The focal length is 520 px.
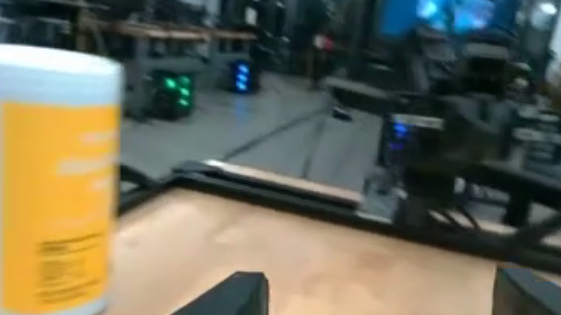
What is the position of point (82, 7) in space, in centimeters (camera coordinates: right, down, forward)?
(-160.5, -122.3, 450.3)

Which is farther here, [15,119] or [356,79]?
[356,79]

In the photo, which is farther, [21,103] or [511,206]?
[511,206]

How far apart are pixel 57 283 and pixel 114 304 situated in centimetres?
7.2

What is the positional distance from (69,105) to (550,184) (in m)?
0.91

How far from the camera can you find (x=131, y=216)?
2.278 feet

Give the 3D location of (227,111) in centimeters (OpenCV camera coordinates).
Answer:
(-47.7, -41.5, 491.1)

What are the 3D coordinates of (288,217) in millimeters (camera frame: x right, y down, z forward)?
(13, 89, 763)

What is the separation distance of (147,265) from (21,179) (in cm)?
20.6

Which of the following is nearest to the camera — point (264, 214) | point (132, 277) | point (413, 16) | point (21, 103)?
point (21, 103)

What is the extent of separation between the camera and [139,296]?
1.639 ft

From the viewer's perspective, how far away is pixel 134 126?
3.97 meters

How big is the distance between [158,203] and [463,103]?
1.439 feet

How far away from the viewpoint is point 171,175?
81.9 cm

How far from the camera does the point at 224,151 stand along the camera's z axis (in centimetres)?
350.0

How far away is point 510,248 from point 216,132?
3415 mm

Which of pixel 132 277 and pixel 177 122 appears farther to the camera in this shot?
pixel 177 122

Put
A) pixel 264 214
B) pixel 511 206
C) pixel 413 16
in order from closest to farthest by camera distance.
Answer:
1. pixel 264 214
2. pixel 511 206
3. pixel 413 16

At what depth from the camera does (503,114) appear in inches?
20.01

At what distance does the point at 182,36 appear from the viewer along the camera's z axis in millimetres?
4912

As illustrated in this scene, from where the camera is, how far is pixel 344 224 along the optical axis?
2.500 ft

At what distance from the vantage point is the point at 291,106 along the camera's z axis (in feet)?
16.16

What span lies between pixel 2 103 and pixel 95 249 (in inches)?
5.33
